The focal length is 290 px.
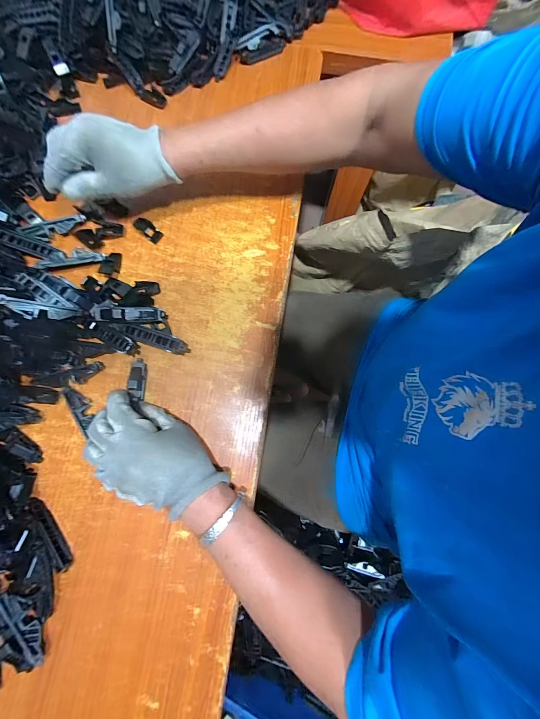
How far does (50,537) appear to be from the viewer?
313 millimetres

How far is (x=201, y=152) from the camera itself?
12.15 inches

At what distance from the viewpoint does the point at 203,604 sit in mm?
316

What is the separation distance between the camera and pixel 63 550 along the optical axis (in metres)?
0.317

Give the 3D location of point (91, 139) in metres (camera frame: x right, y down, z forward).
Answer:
(-0.178, -0.220, 0.289)

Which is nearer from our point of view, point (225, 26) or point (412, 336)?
point (412, 336)

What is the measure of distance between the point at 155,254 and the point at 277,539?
374 millimetres

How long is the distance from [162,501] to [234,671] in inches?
23.00

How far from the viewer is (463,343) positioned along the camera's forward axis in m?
0.258

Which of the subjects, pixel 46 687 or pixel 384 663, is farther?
pixel 46 687

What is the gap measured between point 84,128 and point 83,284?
0.170m

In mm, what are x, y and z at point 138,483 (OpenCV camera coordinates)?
(-130, 122, 285)

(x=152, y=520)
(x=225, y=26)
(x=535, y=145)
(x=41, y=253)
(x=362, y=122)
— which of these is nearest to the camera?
(x=535, y=145)

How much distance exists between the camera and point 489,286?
24.0 cm

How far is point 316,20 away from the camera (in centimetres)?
46.2

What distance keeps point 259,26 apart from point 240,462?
0.627 metres

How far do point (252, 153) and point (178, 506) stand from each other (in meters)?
0.376

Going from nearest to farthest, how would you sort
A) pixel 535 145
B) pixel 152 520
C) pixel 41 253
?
1. pixel 535 145
2. pixel 152 520
3. pixel 41 253

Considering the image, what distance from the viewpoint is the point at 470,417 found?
0.247 meters

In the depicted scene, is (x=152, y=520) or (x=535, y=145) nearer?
(x=535, y=145)

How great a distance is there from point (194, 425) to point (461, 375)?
28.5cm

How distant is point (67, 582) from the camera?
318 millimetres

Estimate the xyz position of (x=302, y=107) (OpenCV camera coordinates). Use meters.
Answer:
(0.032, -0.251, 0.289)
